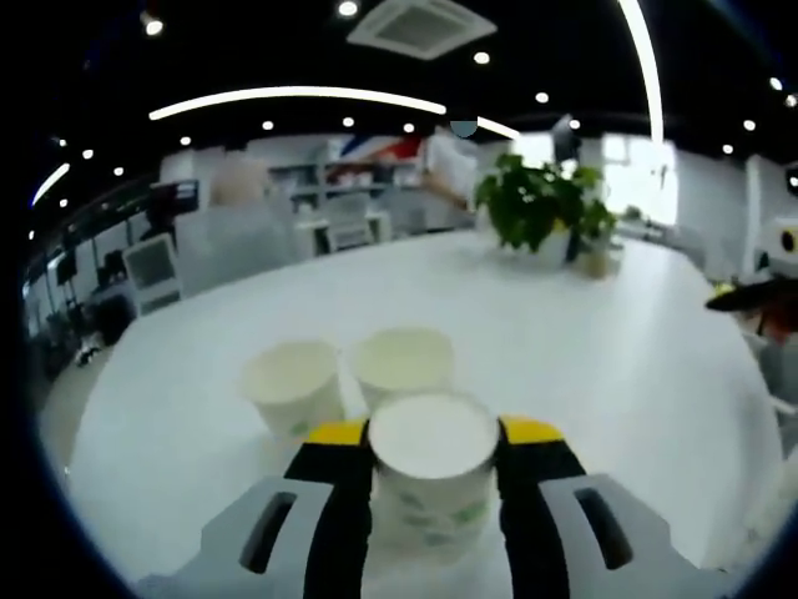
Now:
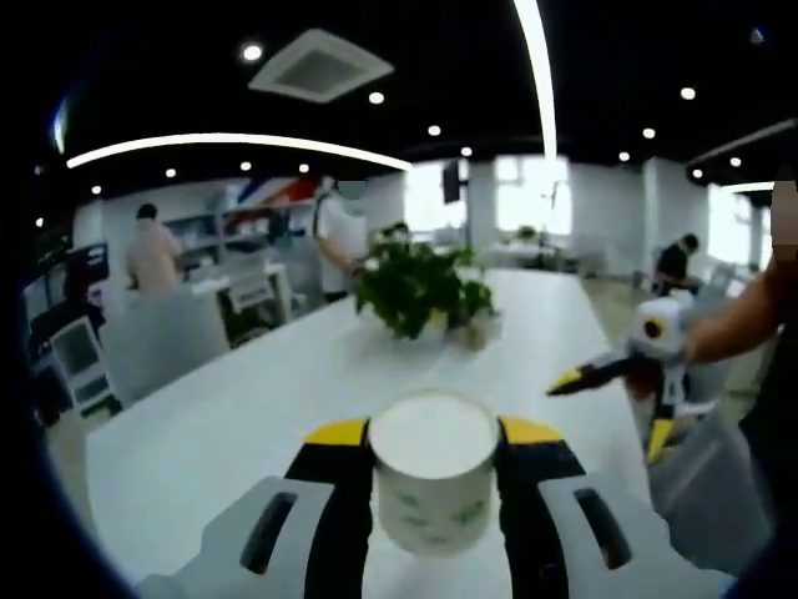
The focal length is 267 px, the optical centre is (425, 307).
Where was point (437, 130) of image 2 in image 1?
[544, 97]
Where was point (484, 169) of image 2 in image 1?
[591, 145]
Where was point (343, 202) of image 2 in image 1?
[454, 140]
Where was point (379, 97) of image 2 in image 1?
[485, 58]
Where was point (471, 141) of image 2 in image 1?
[579, 114]
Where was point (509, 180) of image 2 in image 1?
[616, 159]
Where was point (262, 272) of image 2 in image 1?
[363, 217]
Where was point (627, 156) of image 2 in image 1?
[731, 149]
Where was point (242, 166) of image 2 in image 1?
[344, 122]
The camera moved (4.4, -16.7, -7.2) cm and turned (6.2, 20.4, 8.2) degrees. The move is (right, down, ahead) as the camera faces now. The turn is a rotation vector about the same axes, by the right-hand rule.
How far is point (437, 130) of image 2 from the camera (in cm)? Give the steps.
In image 1: (544, 97)
Lens distortion: too large to triangulate
Depth by eye: about 338.8 cm
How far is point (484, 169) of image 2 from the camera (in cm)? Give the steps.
In image 1: (591, 145)
Lens distortion: too large to triangulate
Depth by eye: about 494.6 cm
